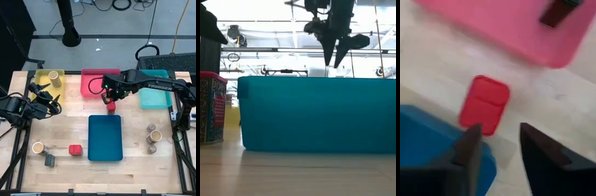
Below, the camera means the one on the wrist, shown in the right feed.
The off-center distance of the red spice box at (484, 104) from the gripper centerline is 11 millimeters left.
